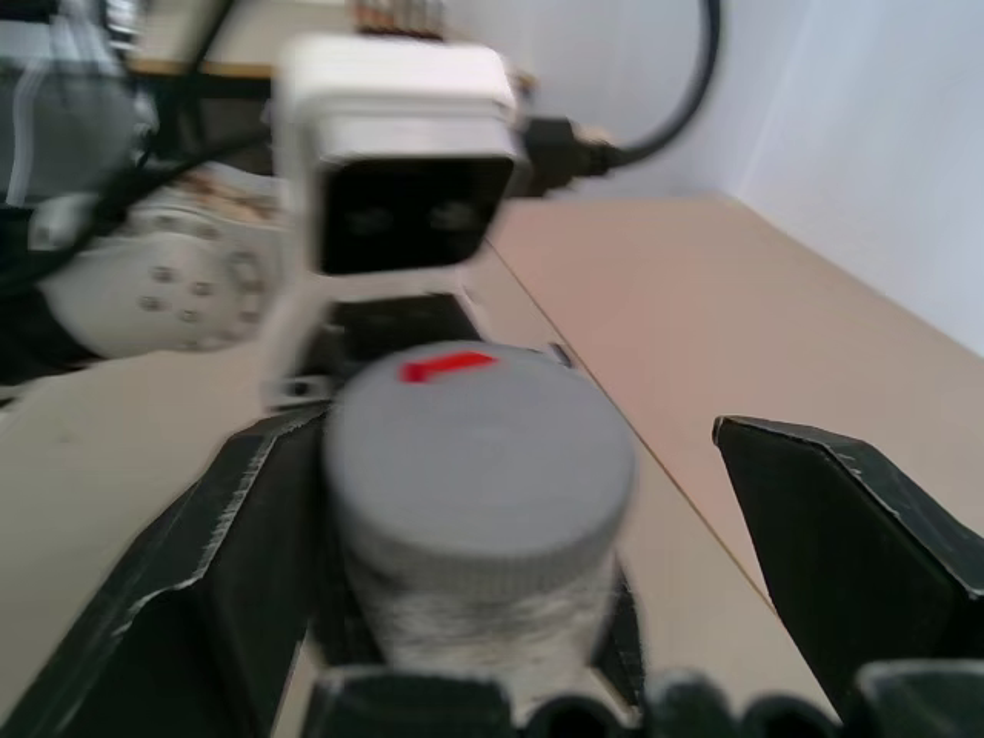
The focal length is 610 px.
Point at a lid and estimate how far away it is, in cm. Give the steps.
Pixel: (483, 462)
Edge pixels: (326, 456), (634, 479)
Span in pixels = sqrt((634 - 326)**2 + (479 - 456)**2) = 309 px
Actual span ~ 4.4 cm
Depth = focal length * actual span / span in pixels = 610 * 4.4 / 309 = 8.7 cm
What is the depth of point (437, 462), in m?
0.08
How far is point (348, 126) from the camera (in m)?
0.10
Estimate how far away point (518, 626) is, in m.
0.08
